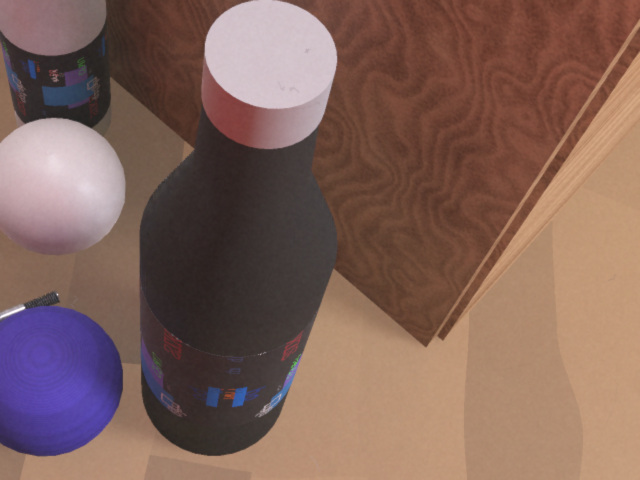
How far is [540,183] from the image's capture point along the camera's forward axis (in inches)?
13.73

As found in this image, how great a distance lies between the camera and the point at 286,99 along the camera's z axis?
0.24m

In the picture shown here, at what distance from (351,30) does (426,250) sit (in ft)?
0.33

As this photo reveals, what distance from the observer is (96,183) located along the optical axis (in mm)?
425

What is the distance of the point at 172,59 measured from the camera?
0.45m

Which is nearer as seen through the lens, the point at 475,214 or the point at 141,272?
the point at 141,272

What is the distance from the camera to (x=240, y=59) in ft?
0.79

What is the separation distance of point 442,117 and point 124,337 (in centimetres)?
17.8

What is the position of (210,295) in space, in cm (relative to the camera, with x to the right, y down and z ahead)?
(-3.1, 1.6, 30.2)

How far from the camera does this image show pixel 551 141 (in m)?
0.32

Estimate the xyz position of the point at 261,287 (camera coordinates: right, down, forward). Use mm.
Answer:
(-16, 13, 300)

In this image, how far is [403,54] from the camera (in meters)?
0.34

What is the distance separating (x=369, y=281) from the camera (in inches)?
18.20

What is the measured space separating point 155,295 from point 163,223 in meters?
0.03

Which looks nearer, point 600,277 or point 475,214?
point 475,214

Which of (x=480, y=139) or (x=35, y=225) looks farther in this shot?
(x=35, y=225)

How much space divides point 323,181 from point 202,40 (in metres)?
0.07
